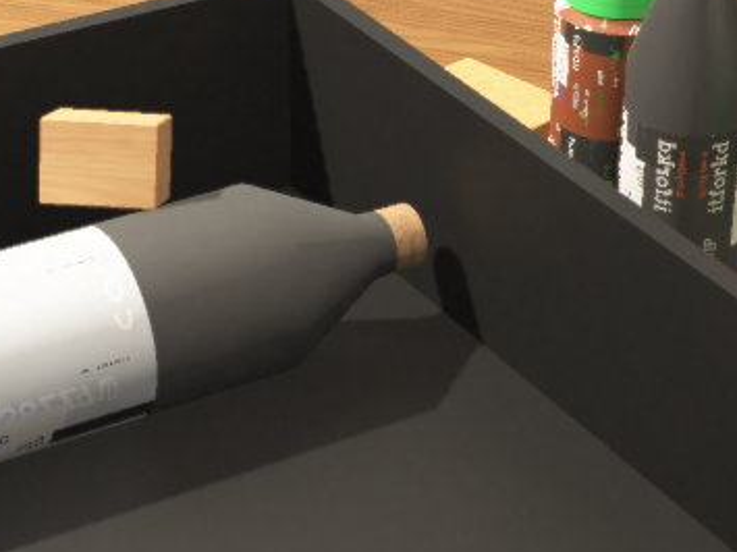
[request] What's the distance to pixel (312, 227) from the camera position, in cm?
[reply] Roughly 119.1 cm.
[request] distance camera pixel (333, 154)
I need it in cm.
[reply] Roughly 133.1 cm.
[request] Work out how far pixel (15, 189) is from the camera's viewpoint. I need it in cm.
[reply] Roughly 129.2 cm.
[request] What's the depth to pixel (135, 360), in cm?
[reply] Roughly 113.9 cm.
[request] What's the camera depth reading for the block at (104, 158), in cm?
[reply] Roughly 118.0 cm.
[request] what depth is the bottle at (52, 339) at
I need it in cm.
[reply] Roughly 112.0 cm.
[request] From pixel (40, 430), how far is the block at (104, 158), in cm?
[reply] Roughly 12.9 cm.
